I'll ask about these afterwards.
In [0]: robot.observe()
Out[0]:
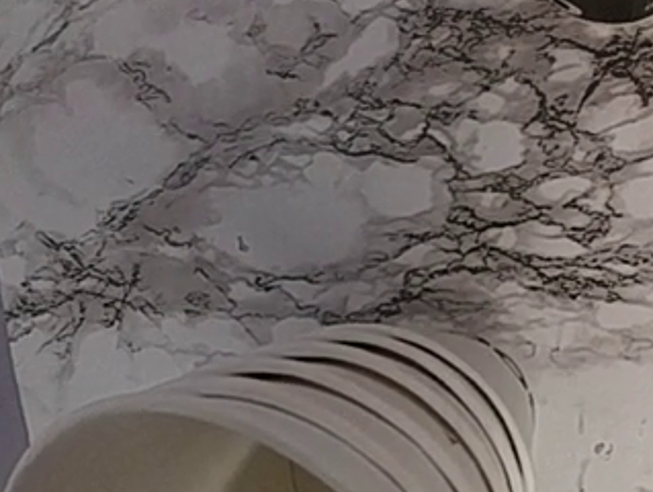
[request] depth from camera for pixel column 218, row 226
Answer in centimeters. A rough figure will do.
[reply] 32 centimeters
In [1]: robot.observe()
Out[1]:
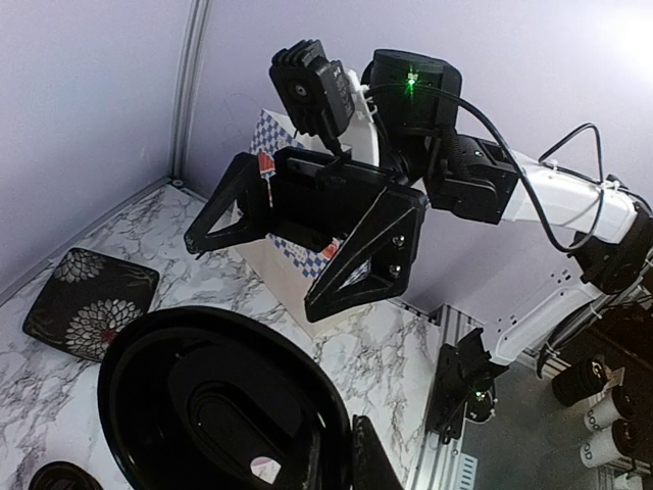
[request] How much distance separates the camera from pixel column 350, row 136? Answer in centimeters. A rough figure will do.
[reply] 21 centimeters
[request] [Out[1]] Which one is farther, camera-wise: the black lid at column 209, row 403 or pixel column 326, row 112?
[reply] pixel column 326, row 112
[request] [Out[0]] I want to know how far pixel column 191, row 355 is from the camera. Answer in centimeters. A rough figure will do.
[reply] 33 centimeters
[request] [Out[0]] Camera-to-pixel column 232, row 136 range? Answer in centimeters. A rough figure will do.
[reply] 32 centimeters
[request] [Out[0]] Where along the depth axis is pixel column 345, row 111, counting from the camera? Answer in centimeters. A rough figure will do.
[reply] 30 centimeters
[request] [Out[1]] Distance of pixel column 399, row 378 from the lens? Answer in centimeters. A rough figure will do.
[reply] 57 centimeters
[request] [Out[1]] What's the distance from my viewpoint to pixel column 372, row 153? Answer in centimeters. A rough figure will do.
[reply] 21 centimeters
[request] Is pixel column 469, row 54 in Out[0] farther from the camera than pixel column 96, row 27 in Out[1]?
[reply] no
